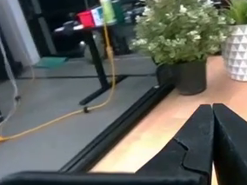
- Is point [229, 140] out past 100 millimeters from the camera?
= No.
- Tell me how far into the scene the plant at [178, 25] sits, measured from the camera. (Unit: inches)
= 19.5
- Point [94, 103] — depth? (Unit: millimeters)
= 3253
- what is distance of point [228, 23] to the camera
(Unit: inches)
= 20.9
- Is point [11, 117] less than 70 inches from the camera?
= No.
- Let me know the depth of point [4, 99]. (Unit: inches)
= 166.3
